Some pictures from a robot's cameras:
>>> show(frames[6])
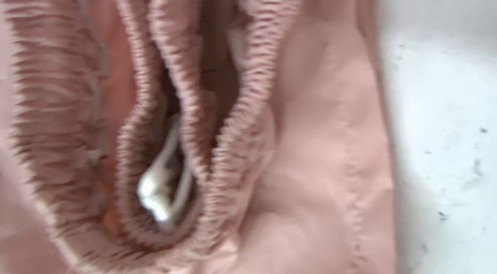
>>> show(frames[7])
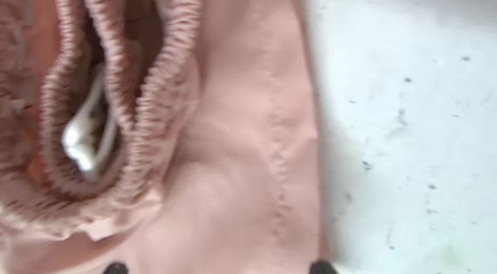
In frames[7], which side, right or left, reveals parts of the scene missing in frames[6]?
right

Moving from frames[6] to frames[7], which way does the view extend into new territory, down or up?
down

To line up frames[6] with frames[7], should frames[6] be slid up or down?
up

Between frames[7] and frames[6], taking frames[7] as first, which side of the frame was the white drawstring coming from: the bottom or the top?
the top

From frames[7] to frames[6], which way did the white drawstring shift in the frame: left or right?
right

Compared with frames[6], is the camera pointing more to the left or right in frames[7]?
right

